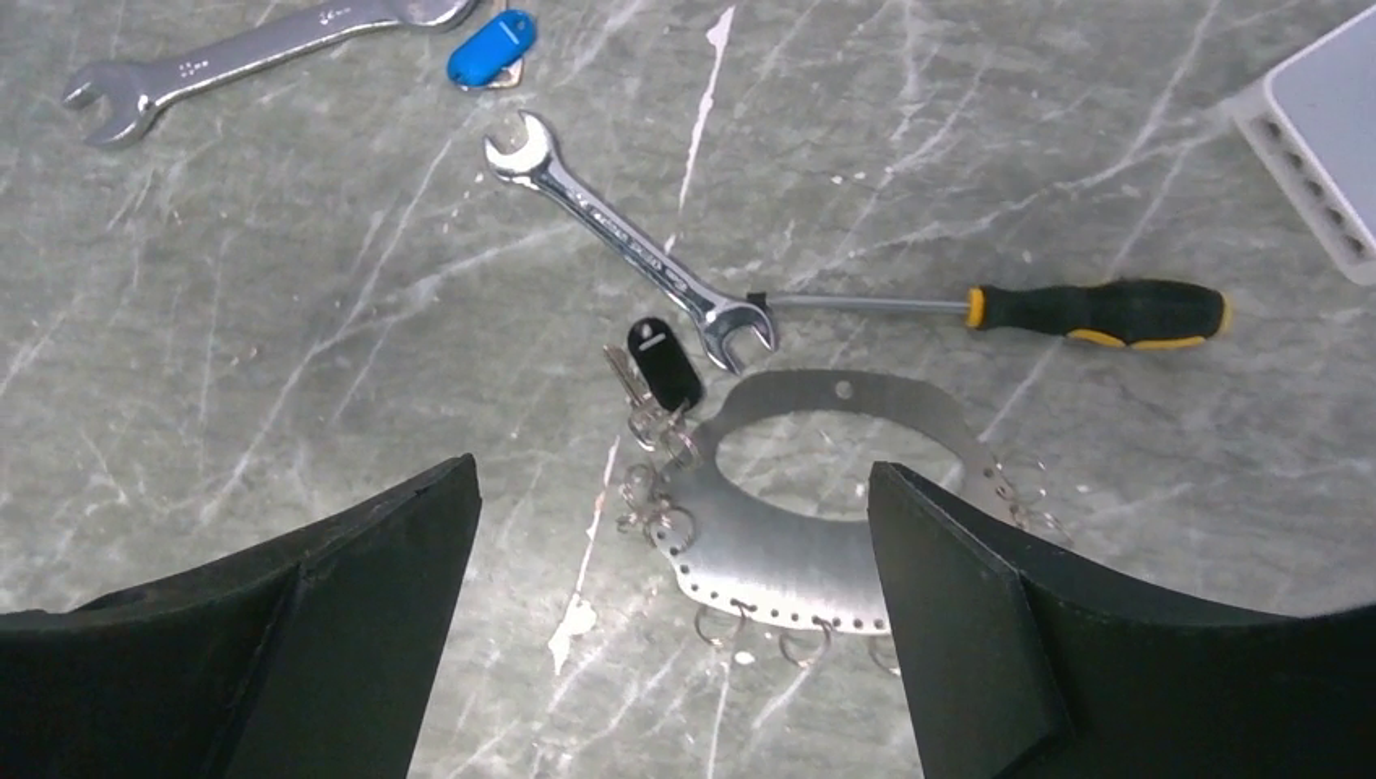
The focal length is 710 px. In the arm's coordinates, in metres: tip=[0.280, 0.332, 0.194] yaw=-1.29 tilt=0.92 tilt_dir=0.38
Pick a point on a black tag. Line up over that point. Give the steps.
Black tag: pixel (670, 377)
Spot straight below the gripper: (744, 442)
Offset right in the picture ≈ -0.034 m
Offset up in the picture ≈ 0.031 m
Picture right, in the arm's axes = (cos(yaw), sin(yaw)) = (cos(-1.29), sin(-1.29)) = (0.277, -0.961)
Picture up, in the arm's axes = (-sin(yaw), cos(yaw)) = (0.961, 0.277)
Move = offset right × picture right + offset up × picture up = -0.034 × (0.277, -0.961) + 0.031 × (0.961, 0.277) = (0.020, 0.041) m
Target = tip + move = (0.280, 0.332) + (0.020, 0.041) = (0.300, 0.373) m
Length of the move = √(0.020² + 0.041²) = 0.046 m
Lined up to begin with (within 0.02 m)? 0.046 ≥ 0.02, so no
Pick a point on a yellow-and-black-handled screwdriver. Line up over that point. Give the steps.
Yellow-and-black-handled screwdriver: pixel (1130, 312)
Spot straight below the gripper: (744, 442)
Offset right in the picture ≈ 0.162 m
Offset up in the picture ≈ 0.054 m
Picture right, in the arm's axes = (cos(yaw), sin(yaw)) = (cos(-1.29), sin(-1.29)) = (0.277, -0.961)
Picture up, in the arm's axes = (-sin(yaw), cos(yaw)) = (0.961, 0.277)
Move = offset right × picture right + offset up × picture up = 0.162 × (0.277, -0.961) + 0.054 × (0.961, 0.277) = (0.097, -0.141) m
Target = tip + move = (0.280, 0.332) + (0.097, -0.141) = (0.377, 0.191) m
Length of the move = √(0.097² + (-0.141)²) = 0.171 m
Lined up to begin with (within 0.02 m)? 0.171 ≥ 0.02, so no
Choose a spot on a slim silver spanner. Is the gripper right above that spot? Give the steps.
Slim silver spanner: pixel (533, 169)
Spot straight below the gripper: (744, 442)
Offset right in the picture ≈ -0.100 m
Offset up in the picture ≈ 0.131 m
Picture right, in the arm's axes = (cos(yaw), sin(yaw)) = (cos(-1.29), sin(-1.29)) = (0.277, -0.961)
Picture up, in the arm's axes = (-sin(yaw), cos(yaw)) = (0.961, 0.277)
Move = offset right × picture right + offset up × picture up = -0.100 × (0.277, -0.961) + 0.131 × (0.961, 0.277) = (0.098, 0.132) m
Target = tip + move = (0.280, 0.332) + (0.098, 0.132) = (0.378, 0.464) m
Length of the move = √(0.098² + 0.132²) = 0.164 m
Lined up (within 0.02 m)? 0.164 ≥ 0.02, so no
